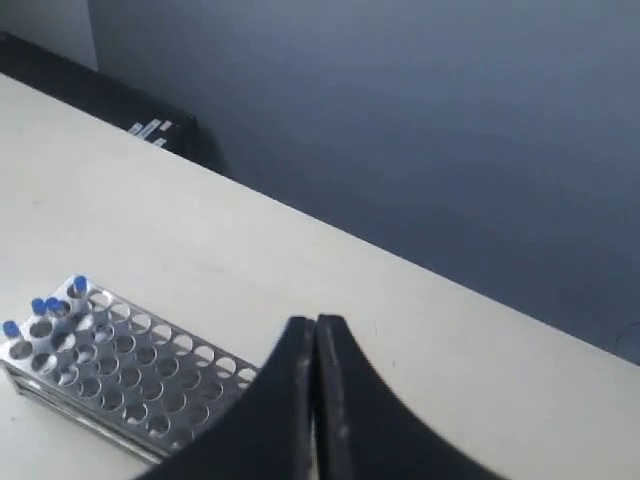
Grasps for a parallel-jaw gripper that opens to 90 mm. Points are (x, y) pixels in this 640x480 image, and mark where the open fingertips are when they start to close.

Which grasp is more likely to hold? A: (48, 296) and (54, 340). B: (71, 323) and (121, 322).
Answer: A

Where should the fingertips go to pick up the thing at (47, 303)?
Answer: [[11, 325], [89, 309]]

